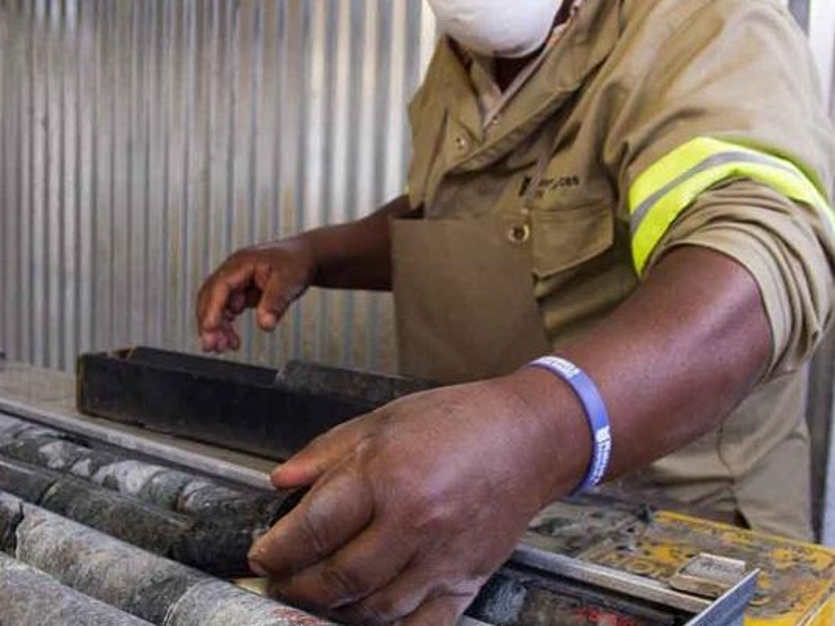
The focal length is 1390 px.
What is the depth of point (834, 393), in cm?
151.6
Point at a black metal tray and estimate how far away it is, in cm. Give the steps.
Location: (227, 396)
Edges: (77, 387), (425, 387)
Size in pixels = 425 - 77 = 348 px
True size ~ 27.3 cm
Depth = focal length * true size / size in pixels = 1390 * 27.3 / 348 = 109.0 cm
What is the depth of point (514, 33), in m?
1.110
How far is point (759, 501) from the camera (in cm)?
111.0
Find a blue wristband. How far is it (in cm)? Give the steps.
Location: (591, 413)
Edges: (564, 359), (603, 476)
Size in pixels = sqrt((603 - 564)**2 + (476 - 359)**2) = 123 px
True size ~ 6.8 cm
Depth = focal length * true size / size in pixels = 1390 * 6.8 / 123 = 76.8 cm
